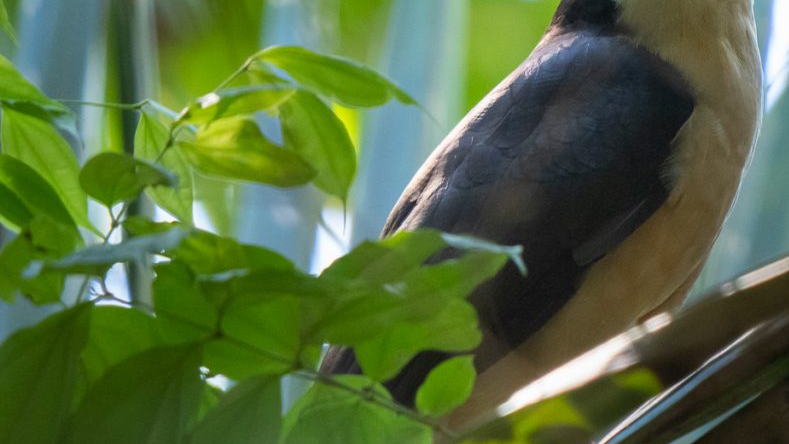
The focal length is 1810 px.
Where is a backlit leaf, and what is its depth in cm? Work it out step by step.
Pixel: (333, 75)
Edge pixels: (257, 53), (413, 102)
Size in the image = sqrt((413 - 257)^2 + (102 - 53)^2) = 164 px
Physical size ≈ 5.4 cm
Depth = focal length * physical size / size in the image = 1810 * 5.4 / 164 = 59.6 cm
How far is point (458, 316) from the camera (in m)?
0.550
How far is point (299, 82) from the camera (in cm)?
60.2
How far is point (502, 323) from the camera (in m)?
0.839
